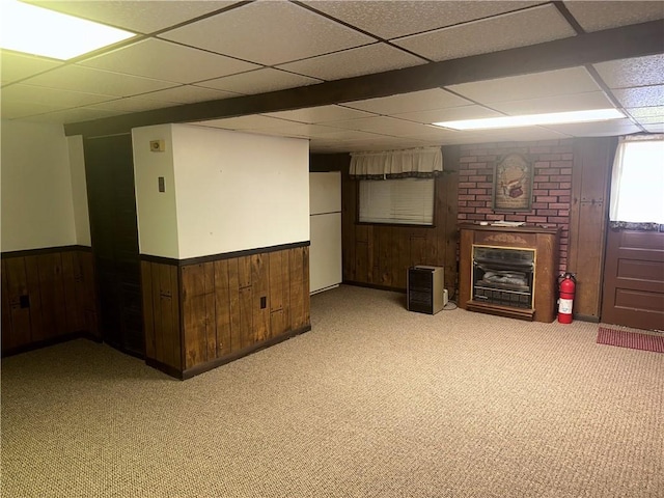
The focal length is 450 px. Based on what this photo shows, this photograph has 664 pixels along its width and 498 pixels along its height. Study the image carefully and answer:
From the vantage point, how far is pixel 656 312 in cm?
486

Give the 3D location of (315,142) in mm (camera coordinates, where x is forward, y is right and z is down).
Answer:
(5203, -185, -1224)

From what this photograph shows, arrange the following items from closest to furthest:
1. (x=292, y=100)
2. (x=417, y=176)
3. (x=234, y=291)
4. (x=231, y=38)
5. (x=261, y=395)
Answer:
(x=231, y=38), (x=292, y=100), (x=261, y=395), (x=234, y=291), (x=417, y=176)

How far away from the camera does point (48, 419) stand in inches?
126

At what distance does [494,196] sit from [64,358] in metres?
5.17

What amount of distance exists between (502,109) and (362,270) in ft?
14.7

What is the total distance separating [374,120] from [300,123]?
1.89 ft

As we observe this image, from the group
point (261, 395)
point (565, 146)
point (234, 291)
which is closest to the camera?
point (261, 395)

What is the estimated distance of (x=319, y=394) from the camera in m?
3.55

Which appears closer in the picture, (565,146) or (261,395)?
(261,395)

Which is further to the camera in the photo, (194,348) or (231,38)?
(194,348)

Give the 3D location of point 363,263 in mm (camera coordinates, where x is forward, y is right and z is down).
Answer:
(7184, 503, 223)

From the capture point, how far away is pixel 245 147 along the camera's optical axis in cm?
415

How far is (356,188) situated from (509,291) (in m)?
2.84

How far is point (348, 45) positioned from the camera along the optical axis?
179 centimetres

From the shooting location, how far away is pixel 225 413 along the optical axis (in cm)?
327

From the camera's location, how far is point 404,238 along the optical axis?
6.72m

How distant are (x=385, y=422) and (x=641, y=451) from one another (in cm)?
157

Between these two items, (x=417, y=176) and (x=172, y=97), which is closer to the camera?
(x=172, y=97)

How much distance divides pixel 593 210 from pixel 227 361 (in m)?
4.32

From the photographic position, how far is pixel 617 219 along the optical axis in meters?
4.95

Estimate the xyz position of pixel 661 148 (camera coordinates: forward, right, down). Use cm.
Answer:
(464, 338, -103)

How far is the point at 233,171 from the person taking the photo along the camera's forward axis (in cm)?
407
